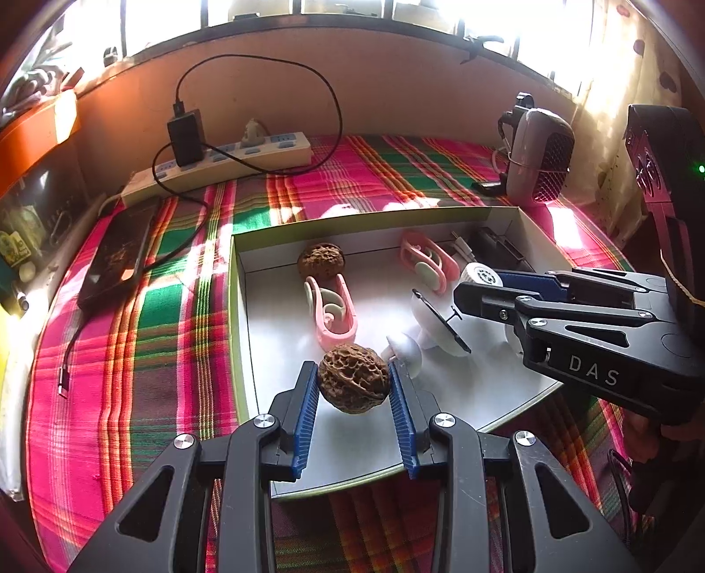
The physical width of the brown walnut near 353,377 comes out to 29 mm.
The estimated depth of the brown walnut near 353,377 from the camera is 104 mm.
